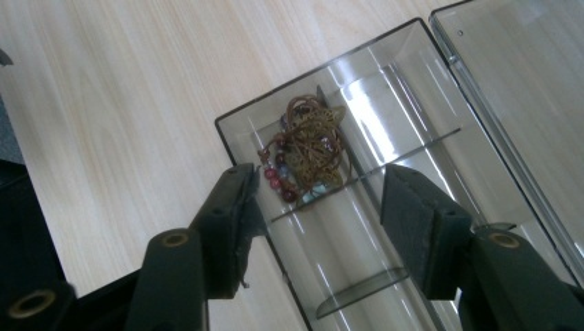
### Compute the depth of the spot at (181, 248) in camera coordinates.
6.3 cm

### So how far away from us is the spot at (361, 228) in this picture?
19.0 cm

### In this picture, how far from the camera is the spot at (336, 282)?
18.9 cm

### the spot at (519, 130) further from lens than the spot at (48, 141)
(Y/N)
N

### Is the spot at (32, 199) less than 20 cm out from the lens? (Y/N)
N

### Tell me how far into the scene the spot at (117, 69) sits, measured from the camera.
22.0 cm

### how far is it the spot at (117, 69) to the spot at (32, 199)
26.5 cm

